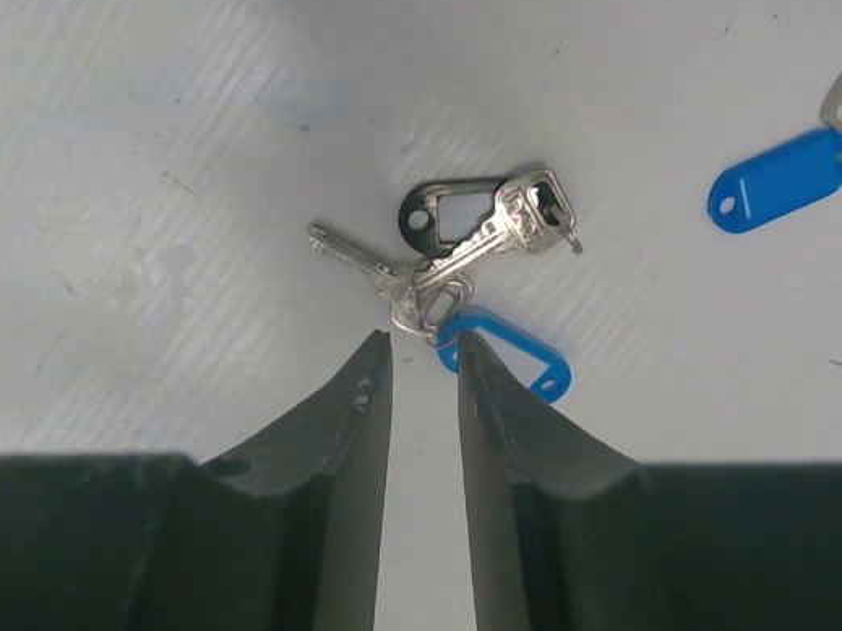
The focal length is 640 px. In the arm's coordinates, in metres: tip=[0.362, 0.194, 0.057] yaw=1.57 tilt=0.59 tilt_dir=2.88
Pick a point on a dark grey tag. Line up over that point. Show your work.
Dark grey tag: pixel (442, 211)
Where the gripper would land: (400, 285)
Gap right in the image ≈ 0.012 m
Gap up in the image ≈ 0.022 m
Image right, in the arm's axes = (cos(yaw), sin(yaw)) = (cos(1.57), sin(1.57)) = (0.001, 1.000)
Image up, in the arm's axes = (-sin(yaw), cos(yaw)) = (-1.000, 0.001)
Move = gap right * image right + gap up * image up = 0.012 * (0.001, 1.000) + 0.022 * (-1.000, 0.001) = (-0.022, 0.012) m
Goal = tip + move = (0.362, 0.194) + (-0.022, 0.012) = (0.340, 0.206) m
Distance to move = sqrt((-0.022)^2 + 0.012^2) = 0.025 m
Lined up already (within 0.02 m)? 0.025 >= 0.02, so no
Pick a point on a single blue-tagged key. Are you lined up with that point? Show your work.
Single blue-tagged key: pixel (784, 179)
Where the gripper would land: (400, 285)
Gap right in the image ≈ 0.121 m
Gap up in the image ≈ 0.028 m
Image right, in the arm's axes = (cos(yaw), sin(yaw)) = (cos(1.57), sin(1.57)) = (0.001, 1.000)
Image up, in the arm's axes = (-sin(yaw), cos(yaw)) = (-1.000, 0.001)
Move = gap right * image right + gap up * image up = 0.121 * (0.001, 1.000) + 0.028 * (-1.000, 0.001) = (-0.028, 0.121) m
Goal = tip + move = (0.362, 0.194) + (-0.028, 0.121) = (0.334, 0.315) m
Distance to move = sqrt((-0.028)^2 + 0.121^2) = 0.124 m
Lined up (within 0.02 m)? 0.124 >= 0.02, so no
